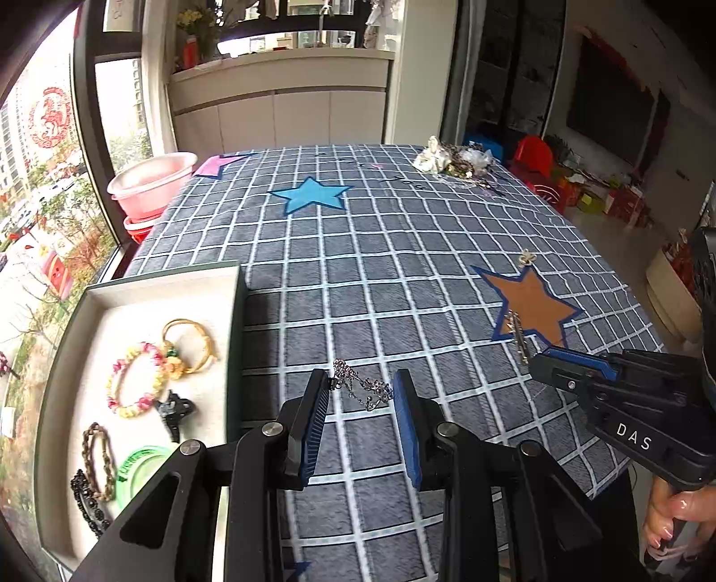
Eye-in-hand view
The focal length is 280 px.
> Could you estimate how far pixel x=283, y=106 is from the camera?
Approx. 107.7 cm.
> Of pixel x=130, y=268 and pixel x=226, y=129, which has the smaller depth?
Pixel x=130, y=268.
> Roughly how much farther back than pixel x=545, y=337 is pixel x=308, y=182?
Approx. 18.3 cm.
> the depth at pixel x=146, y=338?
Approx. 20.1 cm.
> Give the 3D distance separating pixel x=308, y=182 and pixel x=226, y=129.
Approx. 113.9 cm.
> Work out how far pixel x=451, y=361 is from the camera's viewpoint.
Approx. 21.6 cm.
